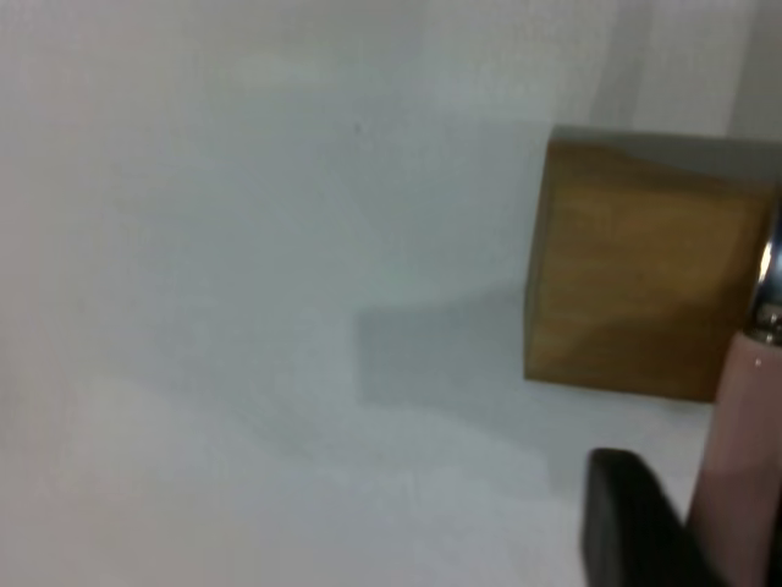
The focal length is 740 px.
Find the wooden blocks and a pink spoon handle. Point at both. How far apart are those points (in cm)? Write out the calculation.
Wooden blocks: at (648, 270), depth ≈ 10.7 cm
Pink spoon handle: at (739, 465), depth ≈ 10.7 cm
Offset across the image ≈ 3.1 cm
Depth offset = 10.7 - 10.7 = 0.0 cm
Total distance = √(offset across the image² + depth offset²) = √(3.1² + 0.0²) = 3.1 cm
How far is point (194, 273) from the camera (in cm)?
14.8
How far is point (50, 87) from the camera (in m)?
0.137
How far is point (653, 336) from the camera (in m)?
0.111
